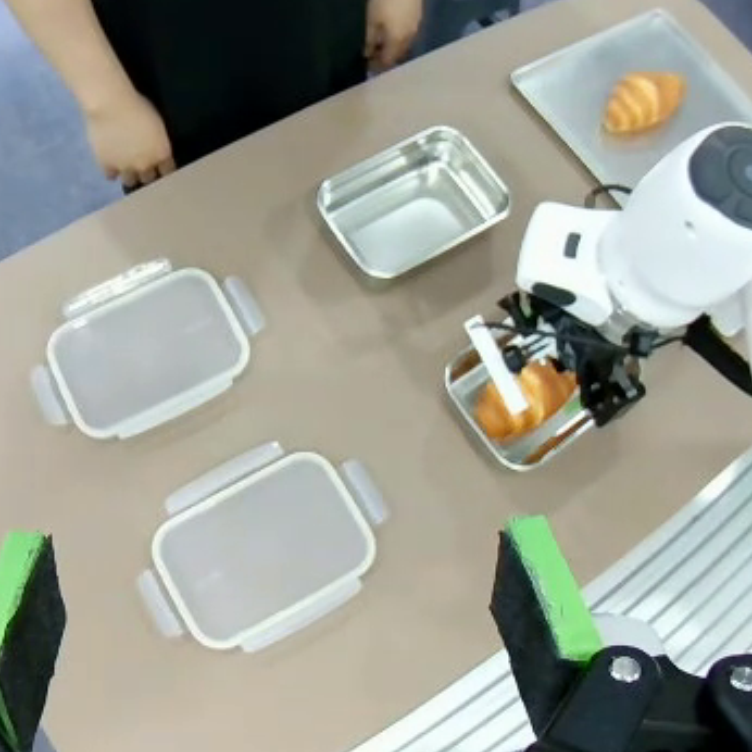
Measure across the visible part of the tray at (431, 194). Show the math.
Physical size ~ 12.2 cm
Opposite edges: (387, 151), (440, 253)
Size in the image = sqrt((440 - 387)**2 + (253 - 151)**2) = 115 px
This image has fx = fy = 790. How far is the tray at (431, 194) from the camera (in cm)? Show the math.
Distance = focal length * physical size / size in the image = 790 * 12.2 / 115 = 83.8 cm
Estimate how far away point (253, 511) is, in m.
0.719
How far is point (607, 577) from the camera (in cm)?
81.9
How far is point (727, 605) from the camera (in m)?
0.802
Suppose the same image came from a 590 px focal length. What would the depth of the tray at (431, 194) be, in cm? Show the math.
Distance = focal length * physical size / size in the image = 590 * 12.2 / 115 = 62.6 cm
